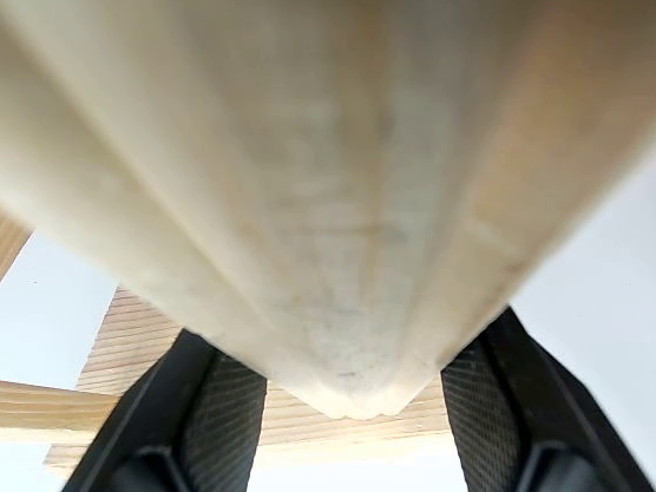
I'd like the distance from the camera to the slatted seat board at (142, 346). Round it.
20 cm
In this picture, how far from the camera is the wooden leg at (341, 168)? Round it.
4 cm
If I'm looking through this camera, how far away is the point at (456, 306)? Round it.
6 cm
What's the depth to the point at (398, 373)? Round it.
7 cm
